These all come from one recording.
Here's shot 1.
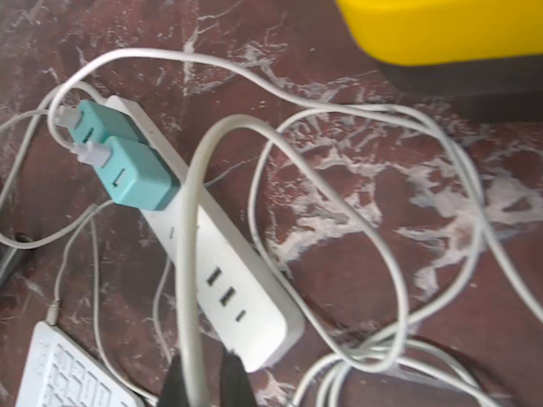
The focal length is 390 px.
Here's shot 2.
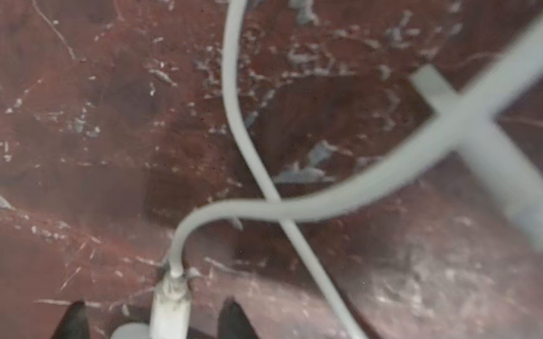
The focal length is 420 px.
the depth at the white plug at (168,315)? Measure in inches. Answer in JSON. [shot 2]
{"answer_in": 4.7}
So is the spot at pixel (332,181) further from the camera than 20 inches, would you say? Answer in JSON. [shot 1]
{"answer": false}
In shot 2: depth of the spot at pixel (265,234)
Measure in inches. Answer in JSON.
{"answer_in": 4.4}
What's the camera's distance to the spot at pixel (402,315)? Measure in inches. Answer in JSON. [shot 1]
{"answer_in": 8.7}
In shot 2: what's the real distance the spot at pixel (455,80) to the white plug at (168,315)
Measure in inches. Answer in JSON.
{"answer_in": 3.4}
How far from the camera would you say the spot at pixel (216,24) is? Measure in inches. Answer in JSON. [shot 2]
{"answer_in": 3.7}
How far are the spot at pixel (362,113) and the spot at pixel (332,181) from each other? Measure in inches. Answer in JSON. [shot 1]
{"answer_in": 1.6}
